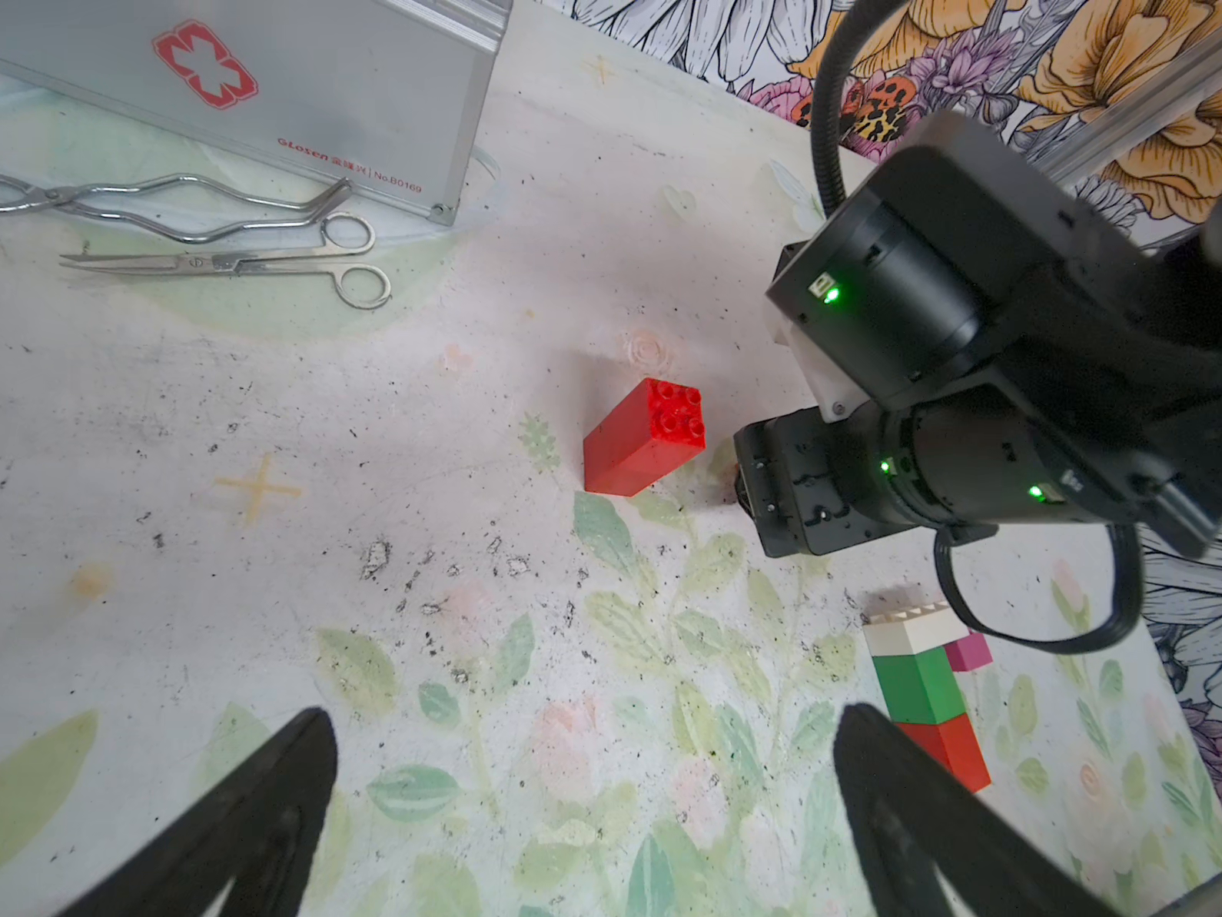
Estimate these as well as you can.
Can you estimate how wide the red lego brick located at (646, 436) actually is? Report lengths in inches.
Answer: About 1.6 inches
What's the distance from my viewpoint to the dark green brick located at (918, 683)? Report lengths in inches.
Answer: About 12.9 inches
